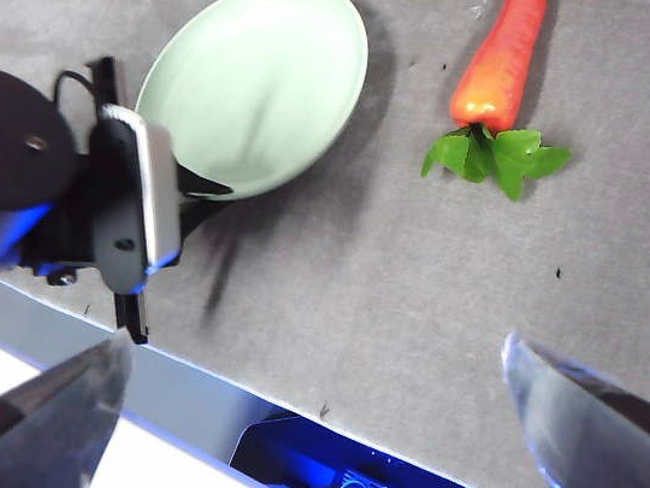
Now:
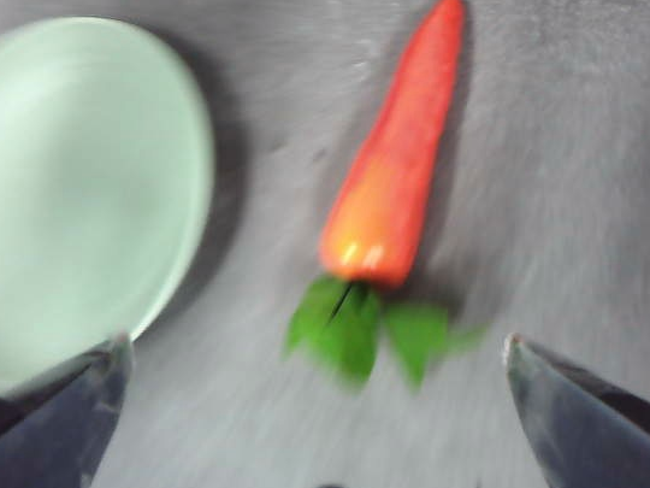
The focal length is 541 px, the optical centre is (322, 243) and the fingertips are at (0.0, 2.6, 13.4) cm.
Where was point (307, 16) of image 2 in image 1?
out of view
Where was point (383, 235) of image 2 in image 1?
[494, 96]
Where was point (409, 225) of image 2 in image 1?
[513, 92]
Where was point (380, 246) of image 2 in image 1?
[493, 103]
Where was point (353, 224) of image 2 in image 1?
[473, 90]
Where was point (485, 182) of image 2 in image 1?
[568, 76]
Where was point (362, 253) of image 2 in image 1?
[480, 107]
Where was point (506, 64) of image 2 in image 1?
[583, 1]
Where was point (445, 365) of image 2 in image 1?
[536, 195]
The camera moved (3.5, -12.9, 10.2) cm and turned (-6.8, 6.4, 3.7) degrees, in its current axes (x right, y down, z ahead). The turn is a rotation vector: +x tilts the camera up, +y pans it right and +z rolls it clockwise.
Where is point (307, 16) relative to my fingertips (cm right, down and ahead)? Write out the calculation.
Same point in image 1: out of view, so can't triangulate
Depth by eye ≈ 28.6 cm
Right of the camera = (x - centre x) * depth / focal length = (307 - 322) * 28.6 / 541 = -0.8 cm
Down from the camera = (y - centre y) * depth / focal length = (16 - 243) * 28.6 / 541 = -12.0 cm
From the fingertips = (right, down, depth) - fingertips = (-0.8, -12.0, 28.6) - (0.0, 2.6, 13.4) = (-0.8, -14.6, 15.2) cm
Would the fingertips close on that exact spot? no
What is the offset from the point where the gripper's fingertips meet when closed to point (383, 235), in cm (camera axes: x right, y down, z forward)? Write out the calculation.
Same point in image 1: (494, 96)
Lens distortion: small
Corrected for the turn = (494, 96) rotated by (6.8, -6.4, -3.7) degrees = (423, 21)
Disparity in y = 21 - 235 = -214 px
Pixels from centre = 21 - 243 = -222 px
Depth = (focal length * move down - pixels from centre * move ahead) / disparity = (541 * (-12.9) - (-222) * 10.2) / (-214) = (-6978.9 - (-2264.4)) / (-214) = -4714.5 / (-214) = 22.0 cm
Right of the camera = (x - centre x) * depth / focal length = (383 - 322) * 22.0 / 541 = 2.5 cm
Down from the camera = (y - centre y) * depth / focal length = (235 - 243) * 22.0 / 541 = -0.3 cm
From the fingertips = (right, down, depth) - fingertips = (2.5, -0.3, 22.0) - (0.0, 2.6, 13.4) = (2.5, -2.9, 8.6) cm
Would the fingertips close on that exact spot? no
